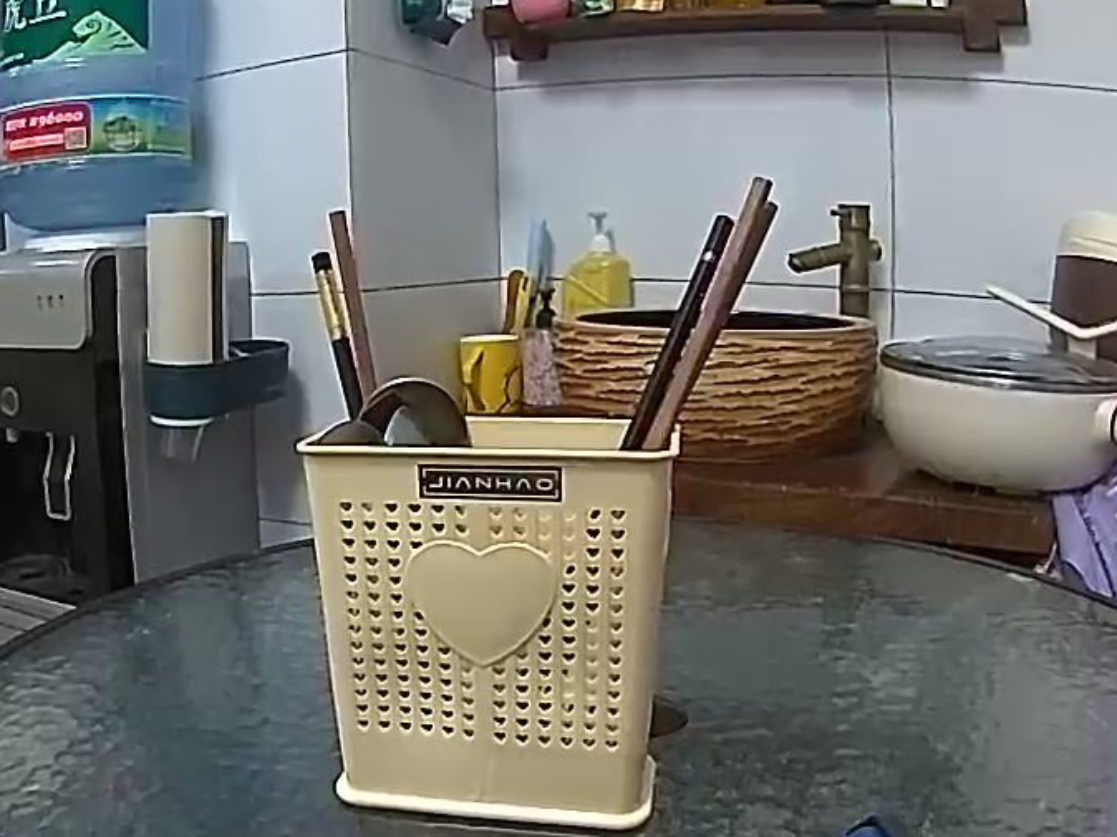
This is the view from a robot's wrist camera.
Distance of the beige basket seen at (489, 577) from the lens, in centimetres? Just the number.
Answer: 38.2
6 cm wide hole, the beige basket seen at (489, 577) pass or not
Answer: No.
